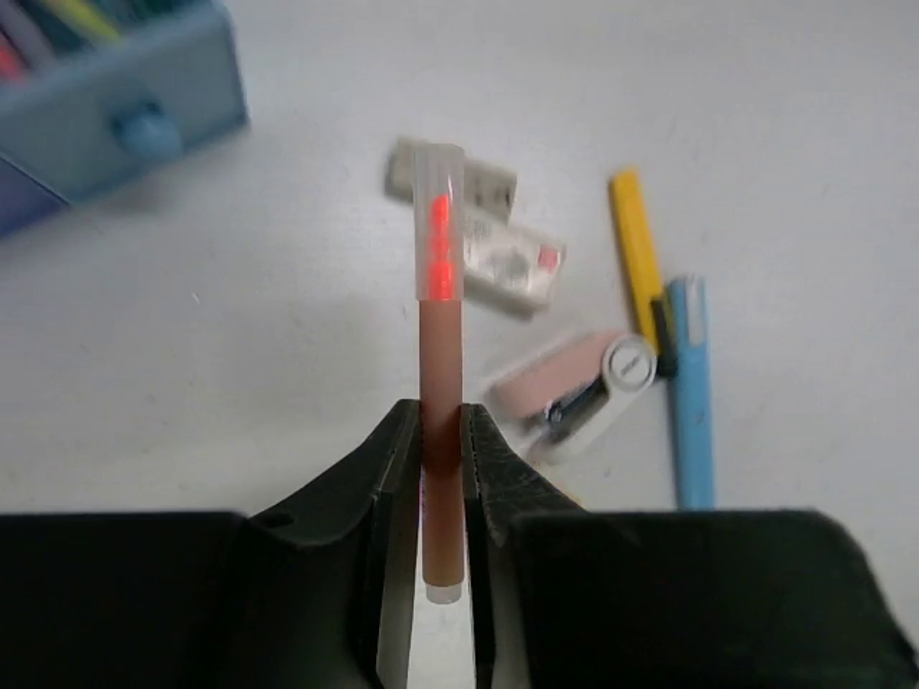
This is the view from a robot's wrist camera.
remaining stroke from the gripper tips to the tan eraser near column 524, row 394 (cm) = 5.1
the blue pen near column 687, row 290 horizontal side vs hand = right
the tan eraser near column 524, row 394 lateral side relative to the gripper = right
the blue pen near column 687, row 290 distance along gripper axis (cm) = 10.9
